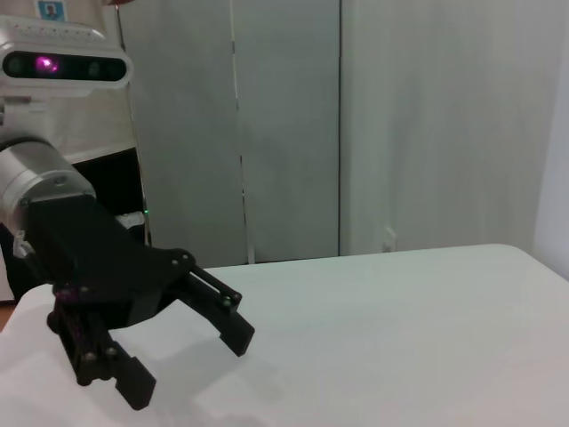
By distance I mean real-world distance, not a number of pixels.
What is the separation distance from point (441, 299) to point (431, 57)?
0.775 m

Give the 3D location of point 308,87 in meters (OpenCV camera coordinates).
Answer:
(0.071, -0.487, 2.064)

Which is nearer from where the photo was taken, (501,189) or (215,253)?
(501,189)

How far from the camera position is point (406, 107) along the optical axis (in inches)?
55.27

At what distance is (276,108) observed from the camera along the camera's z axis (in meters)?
2.087

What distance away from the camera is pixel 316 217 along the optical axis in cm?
229.2

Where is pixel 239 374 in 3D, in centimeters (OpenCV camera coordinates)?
(-4.5, 14.1, 47.7)

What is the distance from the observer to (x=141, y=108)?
6.608 ft

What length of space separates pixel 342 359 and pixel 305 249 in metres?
1.848

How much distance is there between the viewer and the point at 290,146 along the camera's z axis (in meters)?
2.156

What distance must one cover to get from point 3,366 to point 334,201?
1849 mm

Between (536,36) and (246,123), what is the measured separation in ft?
4.510

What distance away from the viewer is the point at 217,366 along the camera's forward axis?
1.597 feet

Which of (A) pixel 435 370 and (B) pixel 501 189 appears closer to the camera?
(A) pixel 435 370

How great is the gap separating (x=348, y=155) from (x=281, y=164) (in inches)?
11.34

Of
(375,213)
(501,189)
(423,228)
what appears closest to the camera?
(501,189)

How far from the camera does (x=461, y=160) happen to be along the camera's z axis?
1.128 metres

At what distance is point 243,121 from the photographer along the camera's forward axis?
209.1cm

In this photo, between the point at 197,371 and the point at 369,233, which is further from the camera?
the point at 369,233

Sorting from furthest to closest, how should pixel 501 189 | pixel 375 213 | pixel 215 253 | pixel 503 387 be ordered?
pixel 215 253, pixel 375 213, pixel 501 189, pixel 503 387

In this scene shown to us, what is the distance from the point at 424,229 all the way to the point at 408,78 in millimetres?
383

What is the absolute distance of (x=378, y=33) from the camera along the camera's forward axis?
155.0cm

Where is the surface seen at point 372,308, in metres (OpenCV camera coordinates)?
(0.089, 0.101, 0.583)
